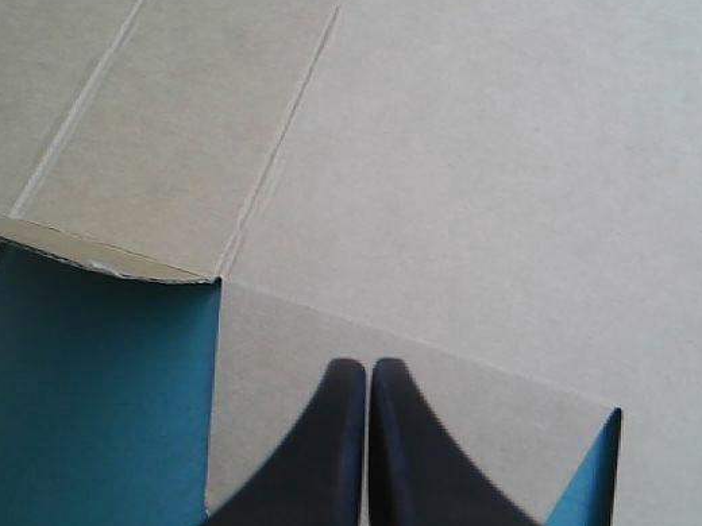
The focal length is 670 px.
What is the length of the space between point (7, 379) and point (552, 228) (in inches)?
9.84

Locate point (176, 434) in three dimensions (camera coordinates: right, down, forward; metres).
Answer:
(-0.072, 0.071, 0.283)

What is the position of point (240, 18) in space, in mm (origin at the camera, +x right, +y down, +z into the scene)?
(-57, -127, 343)

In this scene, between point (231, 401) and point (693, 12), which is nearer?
point (231, 401)

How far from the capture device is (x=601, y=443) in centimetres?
28.8

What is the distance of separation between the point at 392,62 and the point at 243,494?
293mm

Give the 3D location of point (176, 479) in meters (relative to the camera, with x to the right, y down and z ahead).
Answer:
(-0.071, 0.088, 0.278)

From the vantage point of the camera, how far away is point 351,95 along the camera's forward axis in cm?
33.2

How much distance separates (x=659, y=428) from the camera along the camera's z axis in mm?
291

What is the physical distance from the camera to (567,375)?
0.296 meters

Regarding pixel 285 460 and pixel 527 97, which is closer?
pixel 285 460

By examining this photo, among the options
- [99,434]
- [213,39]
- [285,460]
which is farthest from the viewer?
[213,39]

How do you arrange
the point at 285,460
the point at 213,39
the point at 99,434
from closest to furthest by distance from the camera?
the point at 285,460 < the point at 99,434 < the point at 213,39

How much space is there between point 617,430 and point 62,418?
233 mm

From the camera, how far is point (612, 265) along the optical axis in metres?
0.311

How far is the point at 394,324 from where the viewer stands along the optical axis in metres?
0.299

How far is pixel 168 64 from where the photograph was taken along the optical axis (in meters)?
0.333

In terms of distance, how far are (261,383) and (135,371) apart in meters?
0.053

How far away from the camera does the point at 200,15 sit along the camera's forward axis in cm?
34.2

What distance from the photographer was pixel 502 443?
286 mm

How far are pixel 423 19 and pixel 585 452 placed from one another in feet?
0.742

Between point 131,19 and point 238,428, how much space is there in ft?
0.695
